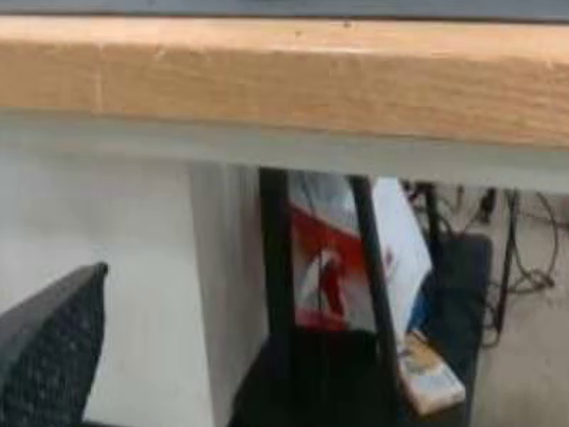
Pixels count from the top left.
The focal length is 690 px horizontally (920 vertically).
depth check: the spot at column 281, row 16 beyond the spot at column 521, row 227? Write 1 for yes and 0 for no.
Answer:
0
From this vantage point, how far off is the spot at column 521, row 317?
Answer:
155.7cm.
Based on this photo, what's the distance between the spot at column 135, row 284 and the spot at column 142, row 57?
Answer:
97.5cm.
Find the real distance, not the image one, between the spot at column 521, row 227 and the spot at column 281, row 16.
Answer:
175.7cm.
